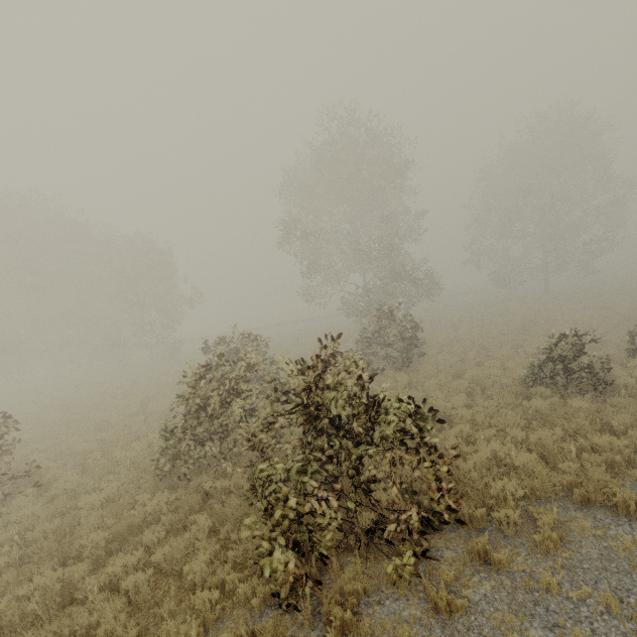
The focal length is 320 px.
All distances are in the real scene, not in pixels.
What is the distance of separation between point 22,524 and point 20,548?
0.58 m

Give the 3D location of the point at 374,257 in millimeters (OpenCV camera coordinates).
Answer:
(4226, -4589, 24346)

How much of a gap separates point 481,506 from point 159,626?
5.79 meters

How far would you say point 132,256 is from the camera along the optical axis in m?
28.8

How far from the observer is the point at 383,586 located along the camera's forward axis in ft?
16.3

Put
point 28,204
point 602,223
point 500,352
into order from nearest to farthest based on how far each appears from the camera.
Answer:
point 500,352
point 28,204
point 602,223

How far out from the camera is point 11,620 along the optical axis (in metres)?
4.97

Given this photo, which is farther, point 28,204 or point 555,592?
point 28,204

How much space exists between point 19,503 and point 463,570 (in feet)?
34.6

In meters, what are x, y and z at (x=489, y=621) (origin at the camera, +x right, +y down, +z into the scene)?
(2.24, 3.98, 4.23)

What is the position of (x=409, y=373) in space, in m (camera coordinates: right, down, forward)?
(4.07, 2.46, 14.37)

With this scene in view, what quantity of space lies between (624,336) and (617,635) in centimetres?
1586

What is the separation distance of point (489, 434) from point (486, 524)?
335 centimetres

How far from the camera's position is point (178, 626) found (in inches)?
195

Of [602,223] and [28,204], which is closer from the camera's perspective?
[28,204]

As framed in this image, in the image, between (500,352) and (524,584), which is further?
(500,352)

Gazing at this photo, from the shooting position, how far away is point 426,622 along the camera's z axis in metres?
4.35

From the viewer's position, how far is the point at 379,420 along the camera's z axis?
17.7 feet

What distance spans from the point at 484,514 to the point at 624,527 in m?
2.12

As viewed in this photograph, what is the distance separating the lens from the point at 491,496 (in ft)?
20.1

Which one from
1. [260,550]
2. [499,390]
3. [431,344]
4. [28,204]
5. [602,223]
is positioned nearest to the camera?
[260,550]

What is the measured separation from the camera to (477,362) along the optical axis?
1528 cm

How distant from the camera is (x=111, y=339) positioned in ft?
89.2
